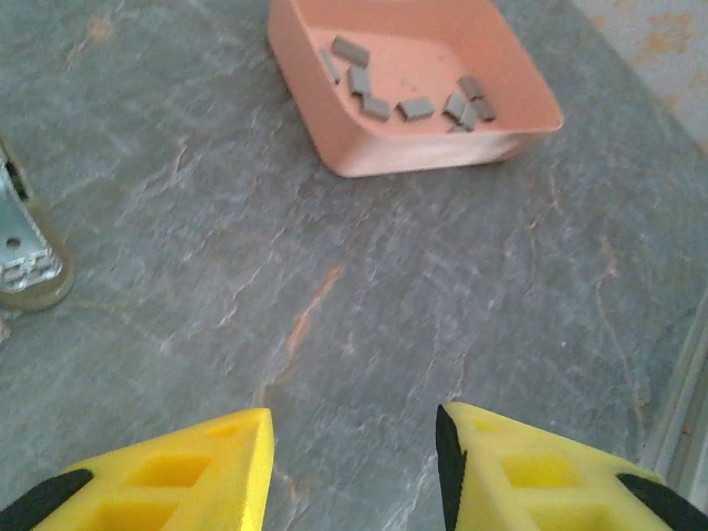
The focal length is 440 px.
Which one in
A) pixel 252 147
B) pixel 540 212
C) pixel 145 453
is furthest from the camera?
pixel 540 212

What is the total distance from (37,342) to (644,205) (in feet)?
1.49

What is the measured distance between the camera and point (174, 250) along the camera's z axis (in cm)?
18.5

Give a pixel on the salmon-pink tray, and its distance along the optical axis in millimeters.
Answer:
(443, 156), 259 millimeters

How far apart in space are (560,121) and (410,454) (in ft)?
0.77

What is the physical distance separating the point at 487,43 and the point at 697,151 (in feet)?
1.17

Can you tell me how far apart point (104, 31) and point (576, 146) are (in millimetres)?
364

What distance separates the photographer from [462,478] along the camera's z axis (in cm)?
7.1

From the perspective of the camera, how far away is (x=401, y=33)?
1.062 ft

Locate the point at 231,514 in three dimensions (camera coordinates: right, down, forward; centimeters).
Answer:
(-1.8, 3.9, 6.8)

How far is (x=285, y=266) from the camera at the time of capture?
205 mm

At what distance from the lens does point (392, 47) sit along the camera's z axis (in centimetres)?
31.6

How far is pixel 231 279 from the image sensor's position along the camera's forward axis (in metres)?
0.19

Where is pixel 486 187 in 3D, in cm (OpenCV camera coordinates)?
(9.5, -5.4, 29.9)

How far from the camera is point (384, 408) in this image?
19.5 cm

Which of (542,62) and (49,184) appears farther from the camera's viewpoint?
(542,62)

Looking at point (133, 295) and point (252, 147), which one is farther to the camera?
point (252, 147)

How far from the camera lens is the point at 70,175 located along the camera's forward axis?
17.9 cm
